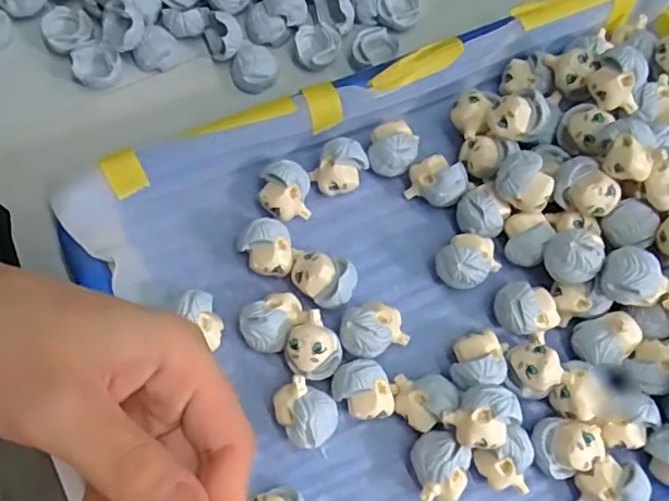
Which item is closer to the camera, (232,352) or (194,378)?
(194,378)

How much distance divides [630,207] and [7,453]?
319 millimetres

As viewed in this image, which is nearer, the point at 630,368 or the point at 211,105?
the point at 630,368

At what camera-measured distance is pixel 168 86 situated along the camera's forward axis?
320 mm

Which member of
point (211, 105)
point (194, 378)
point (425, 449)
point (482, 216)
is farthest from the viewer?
point (211, 105)

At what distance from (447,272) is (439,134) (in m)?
0.08

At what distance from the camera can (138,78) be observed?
321mm

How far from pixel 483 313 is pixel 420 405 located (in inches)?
2.26

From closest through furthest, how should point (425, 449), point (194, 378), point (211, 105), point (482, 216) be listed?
point (194, 378), point (425, 449), point (482, 216), point (211, 105)

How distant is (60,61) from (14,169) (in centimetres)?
6.5

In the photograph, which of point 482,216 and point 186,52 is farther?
point 186,52

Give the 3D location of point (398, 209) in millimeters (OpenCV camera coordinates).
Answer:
(31, -20, 303)

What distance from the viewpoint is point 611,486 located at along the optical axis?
0.25m

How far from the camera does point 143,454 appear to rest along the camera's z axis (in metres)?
0.17

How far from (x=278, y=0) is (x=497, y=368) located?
0.693 feet

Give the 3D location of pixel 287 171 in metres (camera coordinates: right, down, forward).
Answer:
(-0.022, -0.036, 0.284)

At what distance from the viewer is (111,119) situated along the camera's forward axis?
31.2 cm

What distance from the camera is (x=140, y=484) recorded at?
0.17 meters

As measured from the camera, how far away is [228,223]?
29.6 centimetres

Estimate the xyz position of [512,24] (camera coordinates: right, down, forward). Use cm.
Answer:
(8.8, -11.2, 30.6)

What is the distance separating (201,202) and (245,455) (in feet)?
0.46

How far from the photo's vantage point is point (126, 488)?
6.64 inches

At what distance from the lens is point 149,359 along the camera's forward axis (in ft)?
0.61
